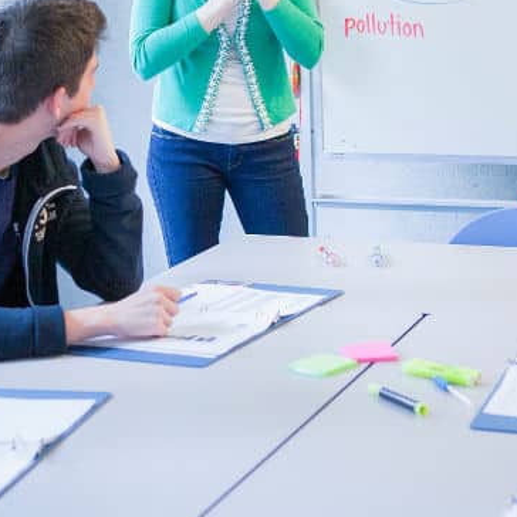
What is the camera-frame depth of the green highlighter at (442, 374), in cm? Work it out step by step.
Edge pixels: (402, 365), (481, 380)
Physical size across the view ≈ 10.5 cm
Size in the image = √((481 - 402)² + (380 - 365)²) = 80 px
Focal length ≈ 1360 px
Distance = focal length · physical size / size in the image = 1360 · 10.5 / 80 = 178.5 cm
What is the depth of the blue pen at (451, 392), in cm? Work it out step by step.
Edge pixels: (430, 378), (472, 405)
Physical size across the view ≈ 6.3 cm
Size in the image = √((472 - 430)² + (405 - 378)²) = 50 px
Distance = focal length · physical size / size in the image = 1360 · 6.3 / 50 = 171.4 cm
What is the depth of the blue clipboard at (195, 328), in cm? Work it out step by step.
Edge pixels: (75, 352), (339, 292)
Physical size across the view ≈ 37.7 cm
Size in the image = √((339 - 75)² + (352 - 292)²) = 271 px
Distance = focal length · physical size / size in the image = 1360 · 37.7 / 271 = 189.2 cm
